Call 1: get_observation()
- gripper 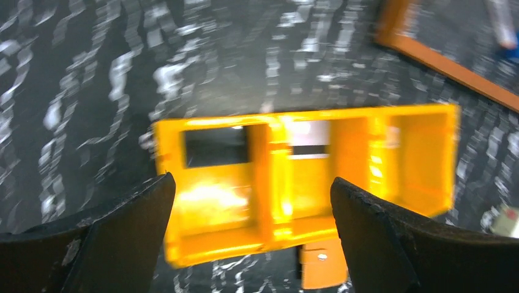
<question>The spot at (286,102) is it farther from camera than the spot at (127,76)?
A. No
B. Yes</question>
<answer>B</answer>
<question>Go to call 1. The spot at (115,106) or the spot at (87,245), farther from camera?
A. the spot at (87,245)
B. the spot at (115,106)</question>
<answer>B</answer>
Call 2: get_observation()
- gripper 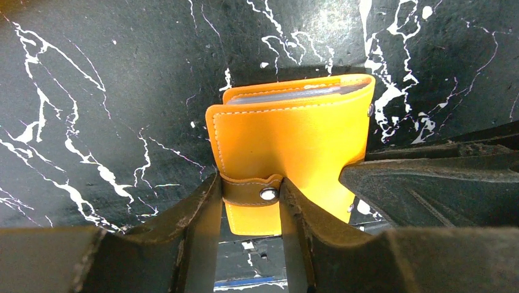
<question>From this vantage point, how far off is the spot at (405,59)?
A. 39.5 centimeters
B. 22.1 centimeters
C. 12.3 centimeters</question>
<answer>C</answer>
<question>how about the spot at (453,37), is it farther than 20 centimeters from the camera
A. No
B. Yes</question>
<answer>A</answer>
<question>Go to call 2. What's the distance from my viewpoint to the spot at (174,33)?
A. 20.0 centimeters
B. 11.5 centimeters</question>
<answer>B</answer>
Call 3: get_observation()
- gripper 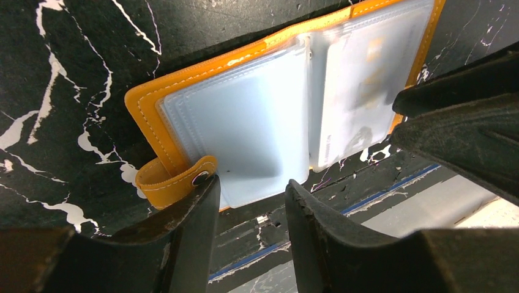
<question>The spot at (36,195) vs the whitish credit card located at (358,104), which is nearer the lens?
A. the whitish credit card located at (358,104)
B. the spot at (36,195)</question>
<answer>B</answer>
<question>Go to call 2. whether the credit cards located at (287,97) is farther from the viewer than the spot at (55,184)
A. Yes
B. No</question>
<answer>B</answer>
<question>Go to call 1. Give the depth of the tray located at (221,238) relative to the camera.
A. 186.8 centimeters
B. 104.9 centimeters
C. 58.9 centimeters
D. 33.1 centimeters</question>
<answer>D</answer>
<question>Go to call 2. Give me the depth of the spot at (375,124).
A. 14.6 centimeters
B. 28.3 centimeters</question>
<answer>A</answer>
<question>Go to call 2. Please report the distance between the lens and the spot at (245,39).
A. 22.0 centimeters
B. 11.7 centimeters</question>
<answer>B</answer>
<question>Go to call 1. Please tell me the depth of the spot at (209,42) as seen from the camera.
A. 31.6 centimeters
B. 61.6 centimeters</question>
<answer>A</answer>
